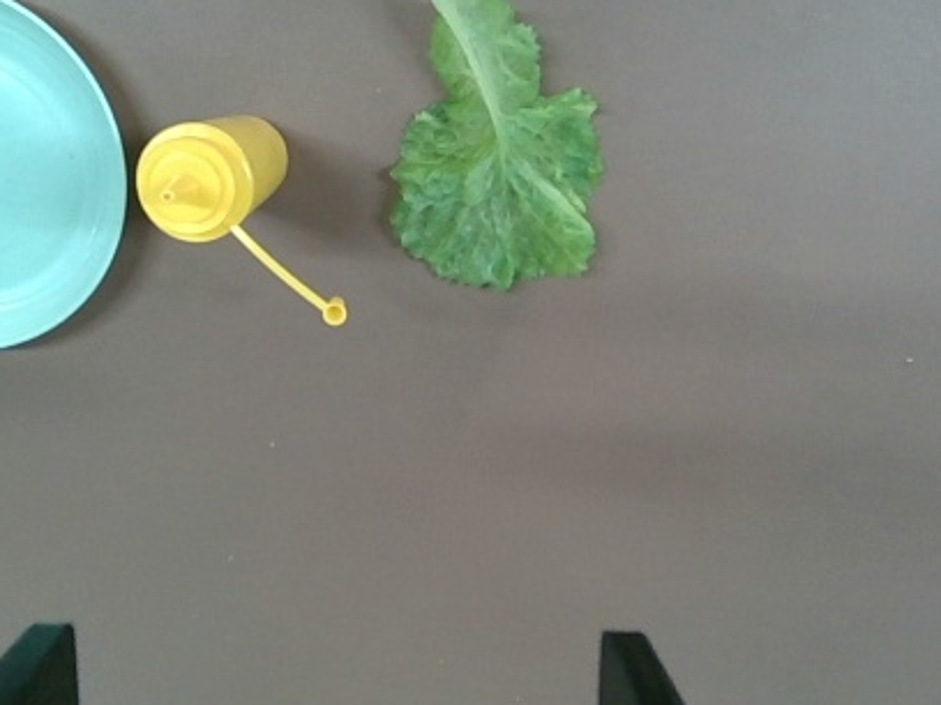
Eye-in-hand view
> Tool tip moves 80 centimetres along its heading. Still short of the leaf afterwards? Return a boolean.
false
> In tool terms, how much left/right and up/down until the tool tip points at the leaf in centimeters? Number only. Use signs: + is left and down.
(-6.4, -10.5)
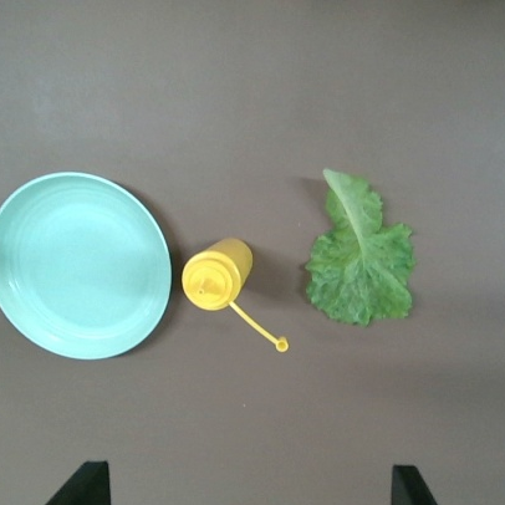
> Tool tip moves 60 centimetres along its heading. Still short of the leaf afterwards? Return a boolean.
false
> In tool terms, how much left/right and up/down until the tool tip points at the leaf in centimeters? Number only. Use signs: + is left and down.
(-9.2, -6.1)
